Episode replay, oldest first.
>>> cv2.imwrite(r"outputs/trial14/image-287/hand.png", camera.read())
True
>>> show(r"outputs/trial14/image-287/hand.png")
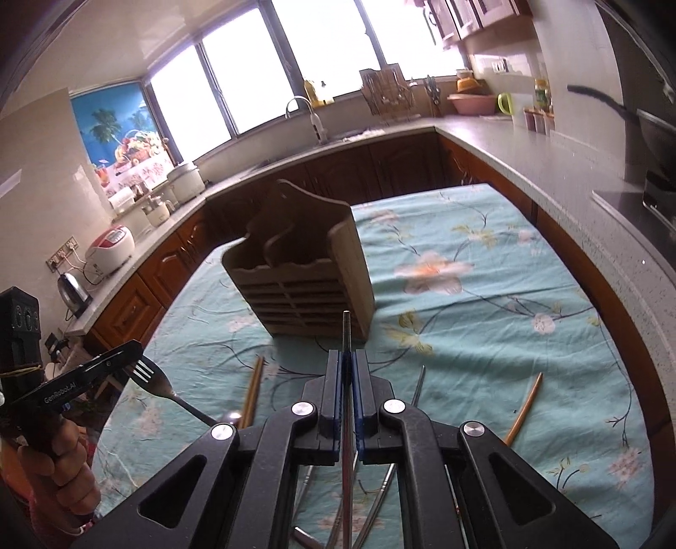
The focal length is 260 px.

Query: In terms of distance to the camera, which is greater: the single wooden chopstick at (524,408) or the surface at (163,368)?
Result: the surface at (163,368)
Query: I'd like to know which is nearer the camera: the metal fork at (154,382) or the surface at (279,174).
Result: the metal fork at (154,382)
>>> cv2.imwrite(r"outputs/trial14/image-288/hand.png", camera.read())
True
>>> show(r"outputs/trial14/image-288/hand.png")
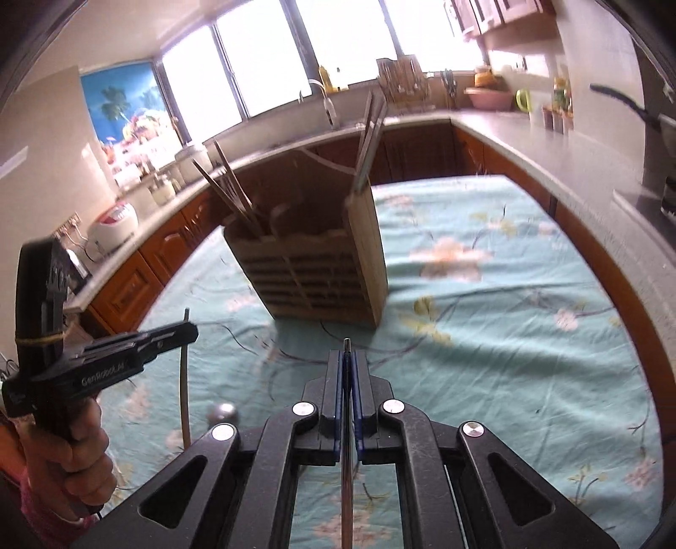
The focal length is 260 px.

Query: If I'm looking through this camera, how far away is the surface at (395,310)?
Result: 284 mm
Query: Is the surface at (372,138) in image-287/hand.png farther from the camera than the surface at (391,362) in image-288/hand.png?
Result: yes
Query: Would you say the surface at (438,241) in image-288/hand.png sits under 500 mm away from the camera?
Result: yes
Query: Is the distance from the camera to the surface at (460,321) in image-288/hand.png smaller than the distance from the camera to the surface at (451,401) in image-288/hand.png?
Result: no
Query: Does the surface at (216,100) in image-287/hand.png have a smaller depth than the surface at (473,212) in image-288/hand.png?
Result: no
